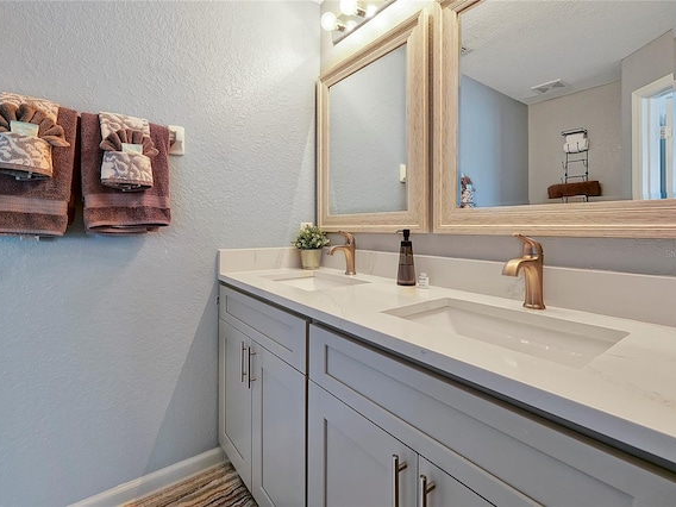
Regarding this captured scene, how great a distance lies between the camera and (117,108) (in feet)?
4.07

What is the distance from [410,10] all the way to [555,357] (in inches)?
50.9

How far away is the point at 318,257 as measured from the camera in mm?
1689

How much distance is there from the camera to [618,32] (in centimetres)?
86

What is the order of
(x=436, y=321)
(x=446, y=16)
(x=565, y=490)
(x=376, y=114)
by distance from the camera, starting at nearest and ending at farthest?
(x=565, y=490)
(x=436, y=321)
(x=446, y=16)
(x=376, y=114)

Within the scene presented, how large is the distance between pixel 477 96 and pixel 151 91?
119 cm

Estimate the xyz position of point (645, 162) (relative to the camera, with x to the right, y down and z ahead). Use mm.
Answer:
(709, -210, 823)

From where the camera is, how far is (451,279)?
118 cm

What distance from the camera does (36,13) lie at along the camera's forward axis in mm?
1095

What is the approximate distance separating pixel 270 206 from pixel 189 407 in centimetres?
94

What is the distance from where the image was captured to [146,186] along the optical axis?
115 centimetres

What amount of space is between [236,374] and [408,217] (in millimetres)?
900

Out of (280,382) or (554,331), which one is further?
(280,382)

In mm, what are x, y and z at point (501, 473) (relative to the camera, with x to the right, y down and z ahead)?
(237, 318, 510)

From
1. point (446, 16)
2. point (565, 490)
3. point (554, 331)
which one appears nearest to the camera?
point (565, 490)

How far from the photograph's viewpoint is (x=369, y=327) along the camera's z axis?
2.31ft

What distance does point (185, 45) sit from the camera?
54.3 inches

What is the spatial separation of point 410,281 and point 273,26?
133cm

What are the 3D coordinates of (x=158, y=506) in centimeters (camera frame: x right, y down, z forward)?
(-68, 95, 129)

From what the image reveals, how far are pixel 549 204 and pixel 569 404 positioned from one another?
70cm

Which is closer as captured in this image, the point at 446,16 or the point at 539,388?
the point at 539,388

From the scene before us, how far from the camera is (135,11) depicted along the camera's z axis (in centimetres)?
127

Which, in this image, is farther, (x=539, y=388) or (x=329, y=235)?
(x=329, y=235)
